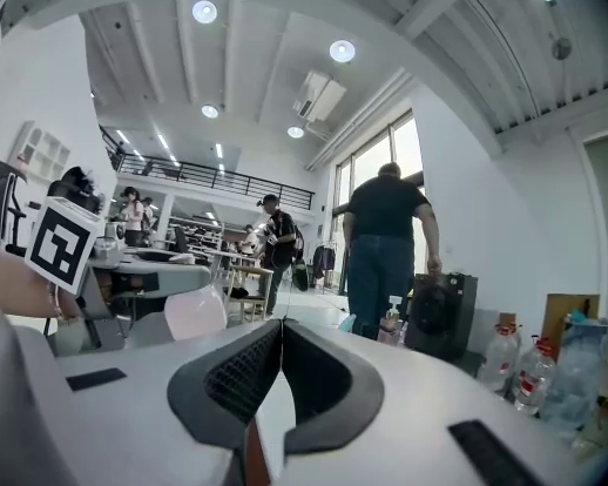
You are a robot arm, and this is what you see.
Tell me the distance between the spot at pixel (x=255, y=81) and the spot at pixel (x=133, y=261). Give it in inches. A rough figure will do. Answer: 261 inches
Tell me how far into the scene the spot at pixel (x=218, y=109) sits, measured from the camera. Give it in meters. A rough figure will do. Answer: 5.22 meters
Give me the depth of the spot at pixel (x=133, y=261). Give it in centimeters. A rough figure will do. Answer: 13 centimeters
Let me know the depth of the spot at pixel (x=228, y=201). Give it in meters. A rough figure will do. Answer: 5.54 meters
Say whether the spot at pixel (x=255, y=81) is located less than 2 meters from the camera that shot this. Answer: No
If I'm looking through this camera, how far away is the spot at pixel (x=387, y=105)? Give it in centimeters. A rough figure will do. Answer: 347 centimeters
